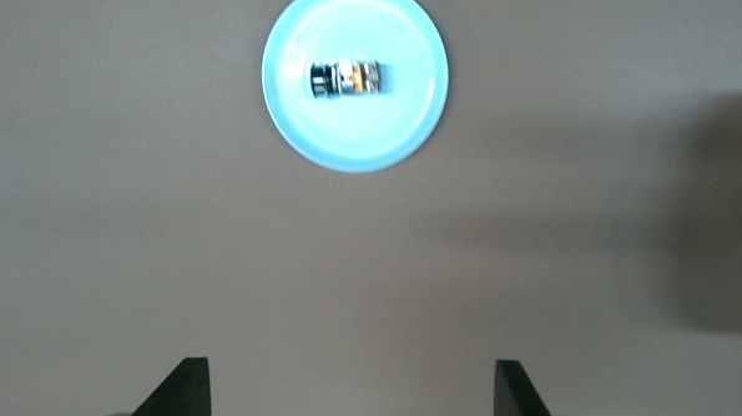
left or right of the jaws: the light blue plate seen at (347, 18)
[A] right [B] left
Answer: B
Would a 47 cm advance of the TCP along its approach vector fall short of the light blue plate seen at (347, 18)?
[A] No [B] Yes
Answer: A
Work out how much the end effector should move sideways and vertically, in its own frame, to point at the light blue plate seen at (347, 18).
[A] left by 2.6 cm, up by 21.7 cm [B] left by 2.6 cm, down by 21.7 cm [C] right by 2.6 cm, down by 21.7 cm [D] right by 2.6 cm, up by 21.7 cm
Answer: A
